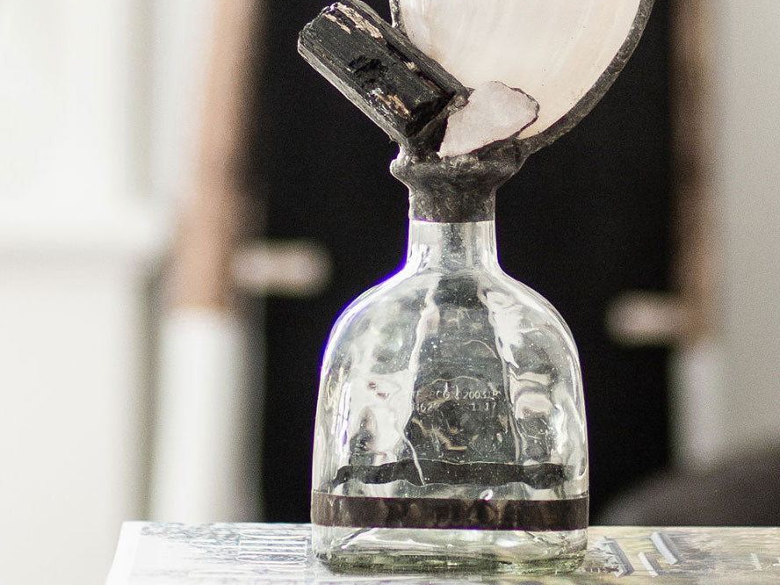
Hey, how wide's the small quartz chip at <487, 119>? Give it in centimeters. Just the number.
2.1
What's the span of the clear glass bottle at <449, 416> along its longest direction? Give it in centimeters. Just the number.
14.4
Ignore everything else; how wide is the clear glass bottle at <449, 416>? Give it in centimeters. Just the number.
9.8
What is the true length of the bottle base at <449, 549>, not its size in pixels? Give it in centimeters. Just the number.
9.9
